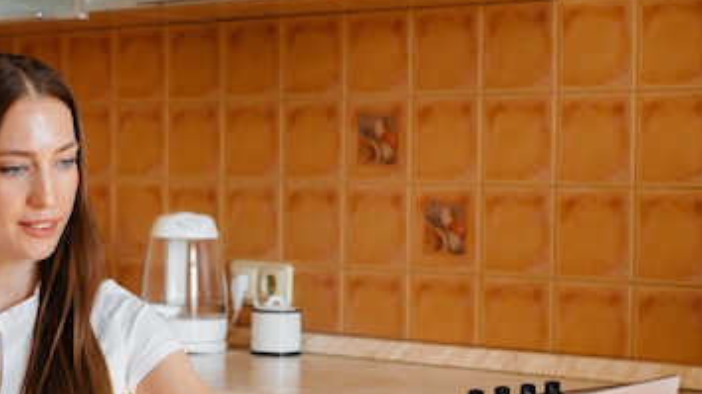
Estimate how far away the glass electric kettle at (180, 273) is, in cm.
381.6
